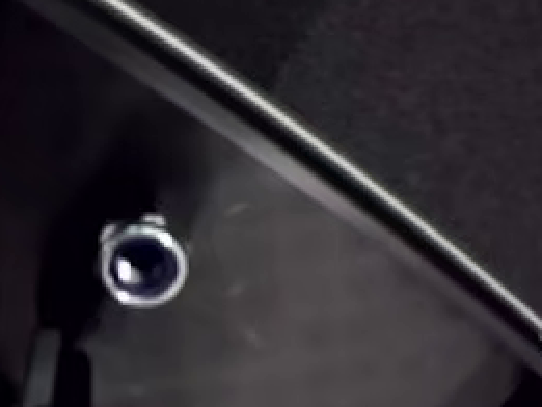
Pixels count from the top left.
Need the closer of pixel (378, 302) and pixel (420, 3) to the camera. pixel (378, 302)
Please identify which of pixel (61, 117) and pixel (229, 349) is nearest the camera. pixel (61, 117)
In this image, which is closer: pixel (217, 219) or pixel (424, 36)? pixel (217, 219)
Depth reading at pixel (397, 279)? 18.3 cm
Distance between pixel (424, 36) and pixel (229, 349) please 104.2 cm
